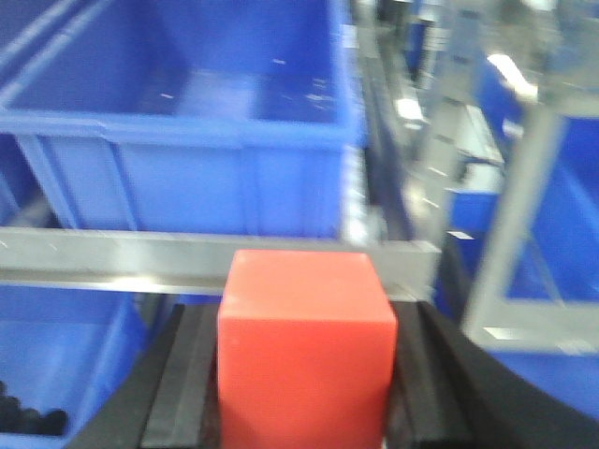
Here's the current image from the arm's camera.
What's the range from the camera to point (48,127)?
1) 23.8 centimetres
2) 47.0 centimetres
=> 2
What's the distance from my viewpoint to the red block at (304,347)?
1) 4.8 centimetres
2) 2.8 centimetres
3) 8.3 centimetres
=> 3
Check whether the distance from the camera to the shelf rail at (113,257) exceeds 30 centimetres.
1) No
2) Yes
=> 2
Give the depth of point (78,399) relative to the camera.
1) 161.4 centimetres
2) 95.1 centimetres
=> 2
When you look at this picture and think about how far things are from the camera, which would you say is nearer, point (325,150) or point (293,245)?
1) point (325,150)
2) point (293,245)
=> 1
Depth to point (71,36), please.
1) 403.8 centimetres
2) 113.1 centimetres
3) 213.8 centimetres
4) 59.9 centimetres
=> 4
